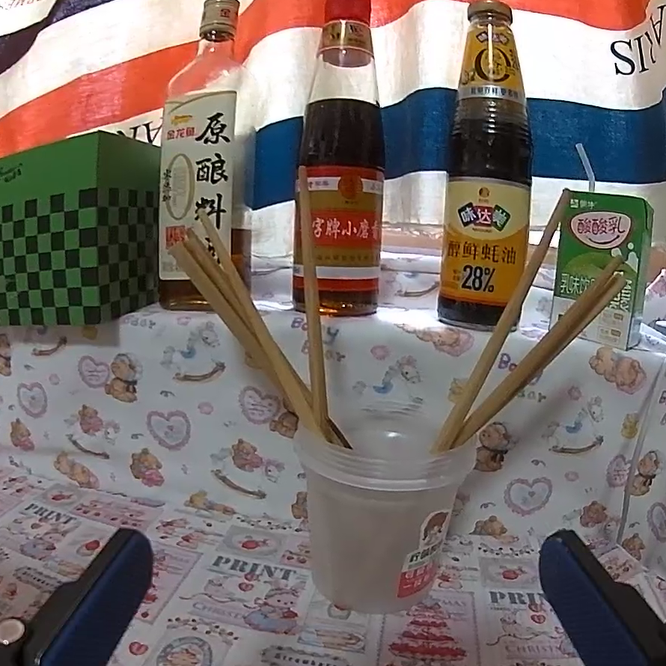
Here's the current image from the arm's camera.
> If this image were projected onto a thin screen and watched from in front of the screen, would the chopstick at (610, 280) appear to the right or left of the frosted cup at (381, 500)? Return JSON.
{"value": "right"}
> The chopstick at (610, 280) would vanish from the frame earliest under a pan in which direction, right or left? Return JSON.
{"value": "left"}
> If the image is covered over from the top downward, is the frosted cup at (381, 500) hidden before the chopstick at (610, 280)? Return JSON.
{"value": "no"}
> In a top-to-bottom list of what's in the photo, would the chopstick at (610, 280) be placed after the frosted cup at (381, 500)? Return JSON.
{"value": "no"}
